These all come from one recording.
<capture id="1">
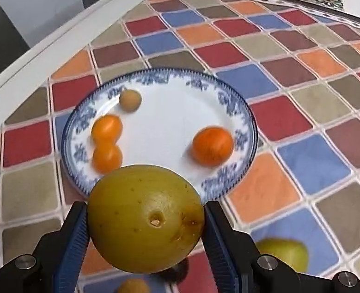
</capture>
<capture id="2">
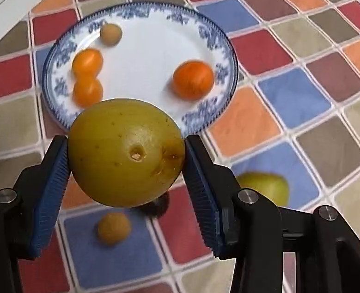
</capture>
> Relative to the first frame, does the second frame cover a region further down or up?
Down.
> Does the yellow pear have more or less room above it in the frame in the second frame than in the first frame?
Less.
